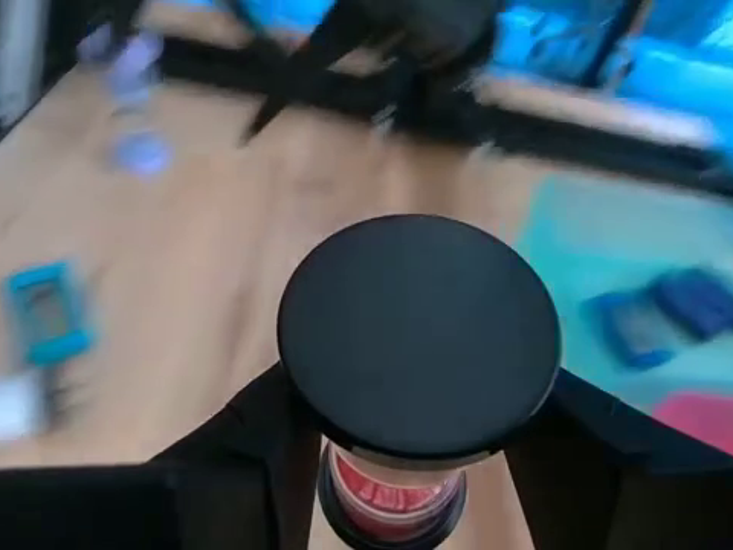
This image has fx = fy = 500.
Estimate the distance between the camera and the spot at pixel [602, 509]. Answer: Approximately 63 mm
closer to camera: the spot at pixel [71, 456] or the hourglass @ [420, 336]? Answer: The hourglass @ [420, 336]
Do you think the red sand @ [390, 492] or the spot at pixel [535, 162] is closer to the camera? Answer: The red sand @ [390, 492]
How far off is the spot at pixel [721, 433] from whoever took this picture? Answer: Approximately 307 mm
which one is more distant the spot at pixel [680, 368] or the spot at pixel [240, 465] Answer: The spot at pixel [680, 368]
What depth does the camera see the spot at pixel [35, 284] at? Answer: Approximately 305 mm
